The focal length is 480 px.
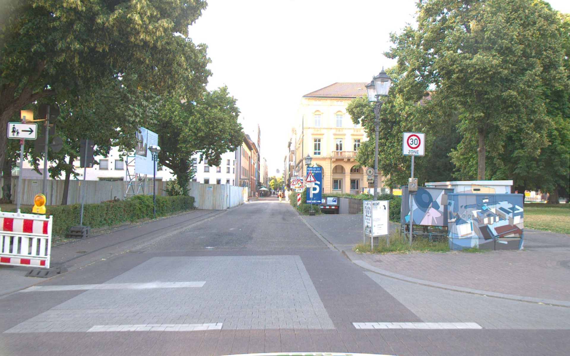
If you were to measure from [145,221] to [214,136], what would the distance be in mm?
11371

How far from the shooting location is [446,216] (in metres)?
13.3

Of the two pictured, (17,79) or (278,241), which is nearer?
(17,79)

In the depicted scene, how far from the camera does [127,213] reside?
21.6 meters

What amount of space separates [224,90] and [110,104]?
14.8 metres

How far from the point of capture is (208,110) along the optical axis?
36668mm

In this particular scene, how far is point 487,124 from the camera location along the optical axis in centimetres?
2581

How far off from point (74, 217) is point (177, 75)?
664 centimetres

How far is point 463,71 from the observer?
22.2m

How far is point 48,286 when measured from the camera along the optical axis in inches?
335

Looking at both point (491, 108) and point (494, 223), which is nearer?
point (494, 223)

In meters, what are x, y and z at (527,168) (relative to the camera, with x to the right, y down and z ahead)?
(15.09, -0.42, 30.45)

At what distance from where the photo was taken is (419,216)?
13296 millimetres

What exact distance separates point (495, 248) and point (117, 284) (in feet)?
30.0

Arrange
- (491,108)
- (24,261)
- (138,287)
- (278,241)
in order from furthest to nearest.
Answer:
(491,108) > (278,241) > (24,261) > (138,287)

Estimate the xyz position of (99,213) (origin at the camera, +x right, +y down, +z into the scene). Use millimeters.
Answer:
(-7168, 1385, 18115)

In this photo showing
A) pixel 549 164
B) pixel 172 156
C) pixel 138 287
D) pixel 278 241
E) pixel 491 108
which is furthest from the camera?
pixel 172 156

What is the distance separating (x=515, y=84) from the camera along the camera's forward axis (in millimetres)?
22904

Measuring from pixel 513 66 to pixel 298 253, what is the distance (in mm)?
18703

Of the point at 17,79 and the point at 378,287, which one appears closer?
the point at 378,287

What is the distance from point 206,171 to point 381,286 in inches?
2745

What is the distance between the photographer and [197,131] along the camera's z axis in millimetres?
34340

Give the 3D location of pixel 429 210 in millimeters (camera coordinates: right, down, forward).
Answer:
(3883, 948, 13315)
